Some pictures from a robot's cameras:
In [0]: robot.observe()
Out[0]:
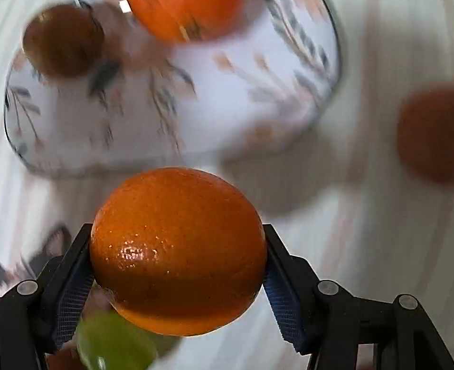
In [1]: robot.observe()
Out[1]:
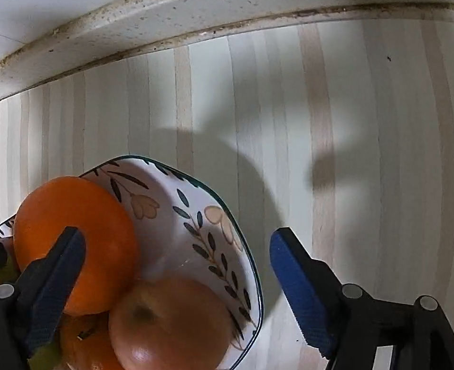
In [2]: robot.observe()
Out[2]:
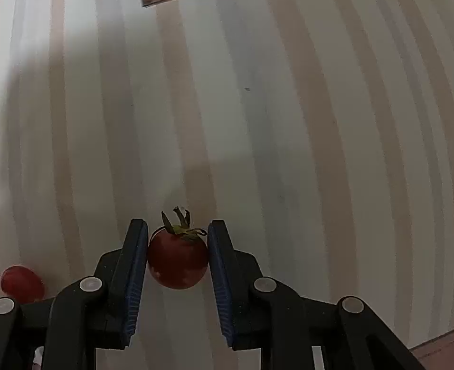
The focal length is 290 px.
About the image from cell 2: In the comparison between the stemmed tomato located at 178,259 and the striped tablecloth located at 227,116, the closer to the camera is the stemmed tomato.
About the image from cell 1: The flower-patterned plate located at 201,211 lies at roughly 14.5 centimeters from the camera.
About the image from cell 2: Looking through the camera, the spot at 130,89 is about 14.7 centimeters away.
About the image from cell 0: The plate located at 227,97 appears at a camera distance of 19.1 centimeters.
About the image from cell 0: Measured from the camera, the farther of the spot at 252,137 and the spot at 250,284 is the spot at 252,137.
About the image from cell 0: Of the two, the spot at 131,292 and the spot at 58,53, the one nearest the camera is the spot at 131,292.
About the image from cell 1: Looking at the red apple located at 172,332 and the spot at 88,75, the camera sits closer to the red apple located at 172,332.
